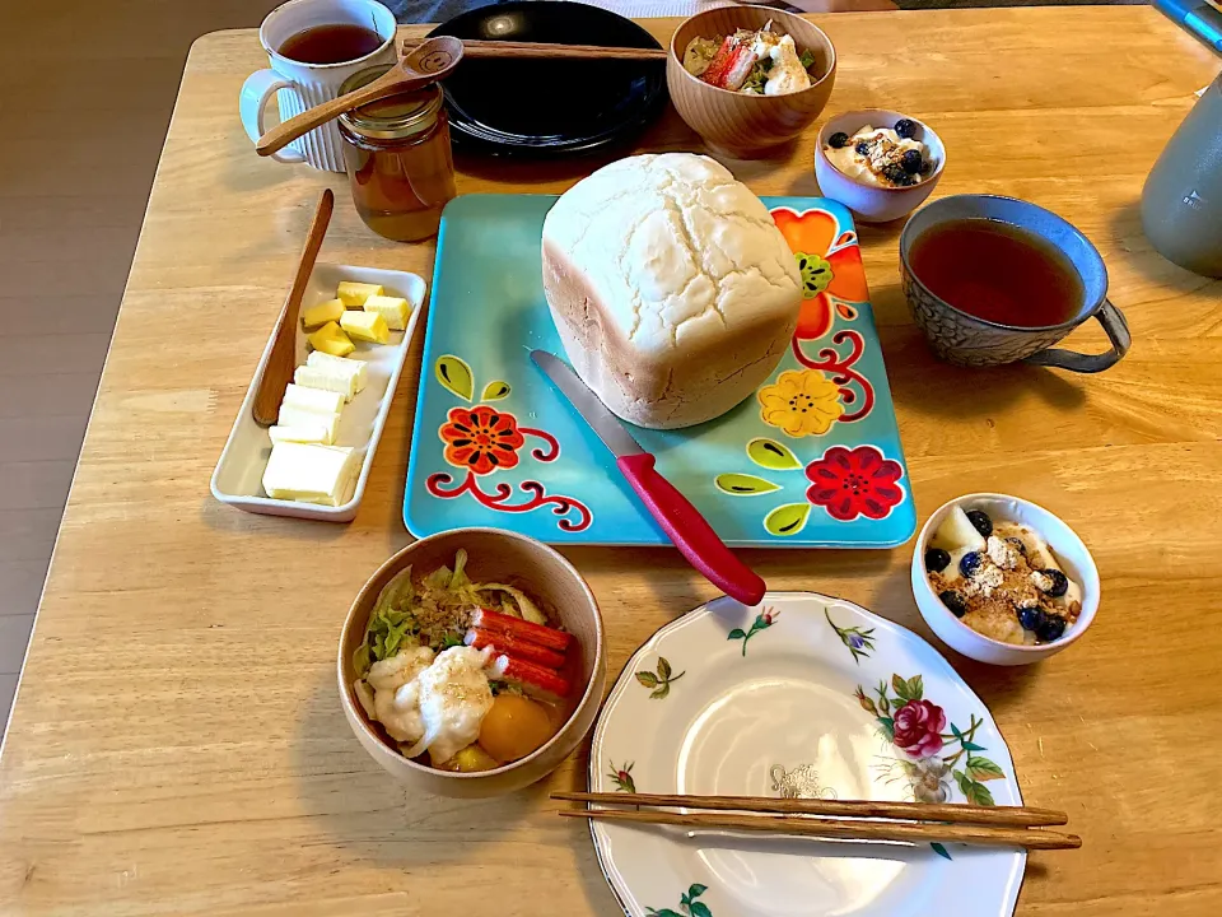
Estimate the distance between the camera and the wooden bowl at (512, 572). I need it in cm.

About 56 centimetres.

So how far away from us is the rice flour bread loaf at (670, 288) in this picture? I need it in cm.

Roughly 59 centimetres from the viewpoint.

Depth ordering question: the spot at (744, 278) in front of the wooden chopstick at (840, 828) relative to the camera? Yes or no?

No

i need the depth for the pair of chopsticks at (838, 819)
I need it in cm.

Its depth is about 51 centimetres.

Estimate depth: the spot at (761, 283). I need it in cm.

Roughly 60 centimetres.

